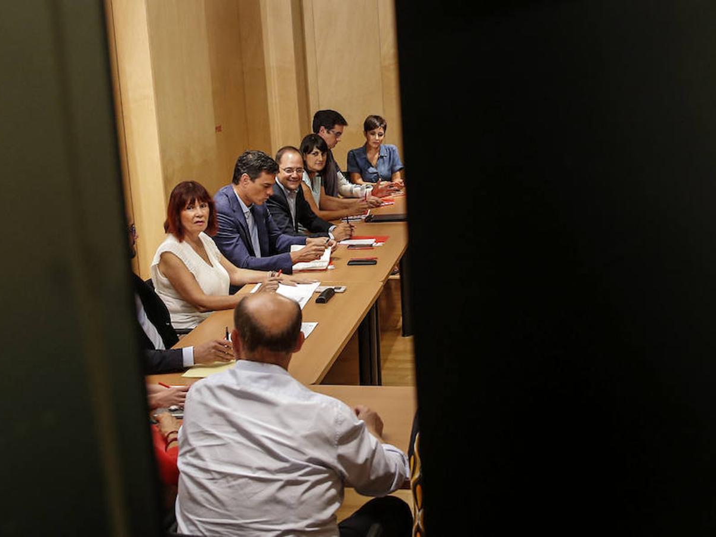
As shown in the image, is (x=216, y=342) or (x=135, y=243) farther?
(x=135, y=243)

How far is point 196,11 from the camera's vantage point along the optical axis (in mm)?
6654

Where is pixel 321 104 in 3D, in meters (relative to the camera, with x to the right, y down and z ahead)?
(-0.39, -1.73, 8.56)

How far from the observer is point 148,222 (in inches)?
239

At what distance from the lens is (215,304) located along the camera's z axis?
141 inches

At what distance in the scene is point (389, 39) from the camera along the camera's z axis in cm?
820

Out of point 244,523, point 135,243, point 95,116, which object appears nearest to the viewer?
point 95,116

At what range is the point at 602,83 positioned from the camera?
0.99ft

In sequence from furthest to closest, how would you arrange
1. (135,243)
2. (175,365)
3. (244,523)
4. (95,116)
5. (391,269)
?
1. (135,243)
2. (391,269)
3. (175,365)
4. (244,523)
5. (95,116)

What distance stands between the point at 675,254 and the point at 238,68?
26.3 feet

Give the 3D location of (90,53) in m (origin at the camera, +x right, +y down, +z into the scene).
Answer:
(-0.09, -0.07, 0.27)

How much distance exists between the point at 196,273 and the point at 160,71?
2802 millimetres

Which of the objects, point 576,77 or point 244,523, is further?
point 244,523

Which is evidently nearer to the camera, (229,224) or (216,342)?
(216,342)

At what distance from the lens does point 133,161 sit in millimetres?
5905

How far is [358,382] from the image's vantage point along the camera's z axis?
404 centimetres

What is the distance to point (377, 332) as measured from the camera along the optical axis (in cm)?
418

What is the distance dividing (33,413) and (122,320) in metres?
0.05

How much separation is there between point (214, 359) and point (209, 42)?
16.1 ft

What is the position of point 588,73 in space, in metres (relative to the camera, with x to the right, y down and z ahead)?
(0.09, -0.07, 0.30)

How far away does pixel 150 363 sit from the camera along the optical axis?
272 centimetres

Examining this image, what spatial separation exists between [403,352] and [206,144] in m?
2.63

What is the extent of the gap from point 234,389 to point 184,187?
1.61 metres
